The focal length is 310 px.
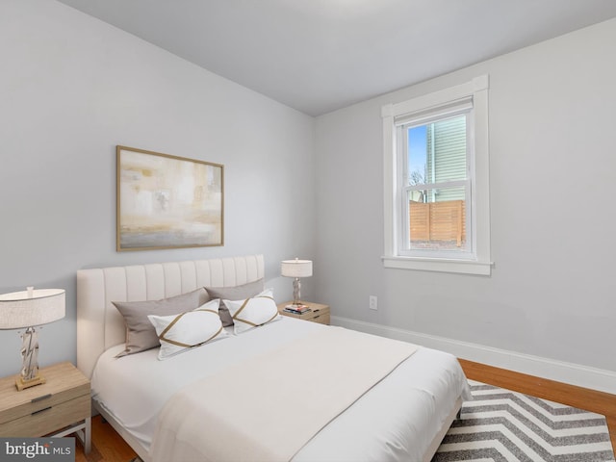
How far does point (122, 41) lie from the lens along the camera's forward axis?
2.33 m

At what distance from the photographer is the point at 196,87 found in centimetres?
282

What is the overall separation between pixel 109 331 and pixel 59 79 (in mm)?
1711

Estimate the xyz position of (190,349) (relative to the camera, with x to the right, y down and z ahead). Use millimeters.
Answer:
(-770, 776, 2010)

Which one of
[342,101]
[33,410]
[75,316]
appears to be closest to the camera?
[33,410]

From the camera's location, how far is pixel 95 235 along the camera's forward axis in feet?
7.16

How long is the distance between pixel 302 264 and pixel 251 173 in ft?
3.67

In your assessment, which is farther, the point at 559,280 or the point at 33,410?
the point at 559,280

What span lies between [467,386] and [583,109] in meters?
2.30

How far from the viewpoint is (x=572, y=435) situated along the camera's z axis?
6.16 ft

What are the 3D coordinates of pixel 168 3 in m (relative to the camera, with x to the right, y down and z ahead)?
(-0.94, -1.53, 2.07)

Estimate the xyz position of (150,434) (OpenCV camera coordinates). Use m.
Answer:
(-0.78, 1.00, 1.52)

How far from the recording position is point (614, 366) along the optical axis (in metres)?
2.32

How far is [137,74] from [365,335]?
2.68 m

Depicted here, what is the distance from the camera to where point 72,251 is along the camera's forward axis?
2.07 metres

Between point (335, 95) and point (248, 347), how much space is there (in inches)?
110

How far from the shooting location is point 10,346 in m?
1.83

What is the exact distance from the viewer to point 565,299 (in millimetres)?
2496

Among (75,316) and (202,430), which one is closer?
(202,430)

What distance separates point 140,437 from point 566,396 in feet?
9.52

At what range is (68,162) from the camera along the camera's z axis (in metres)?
2.07

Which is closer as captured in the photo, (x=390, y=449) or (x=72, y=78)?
(x=390, y=449)

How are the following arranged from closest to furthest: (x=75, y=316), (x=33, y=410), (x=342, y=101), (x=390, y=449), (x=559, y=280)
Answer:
1. (x=390, y=449)
2. (x=33, y=410)
3. (x=75, y=316)
4. (x=559, y=280)
5. (x=342, y=101)
